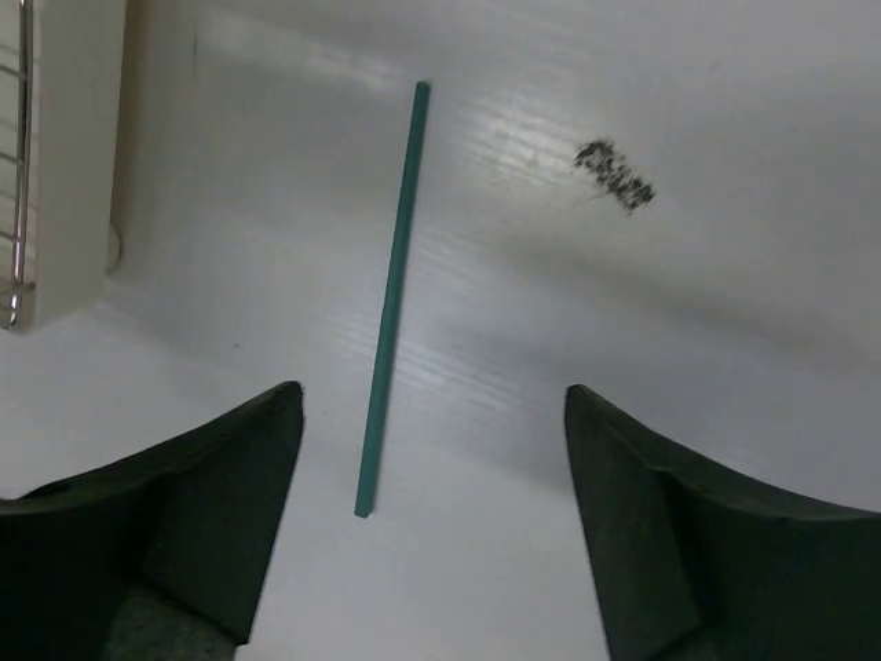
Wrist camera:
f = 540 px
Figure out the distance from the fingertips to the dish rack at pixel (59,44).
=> Approximately 7.1 inches.
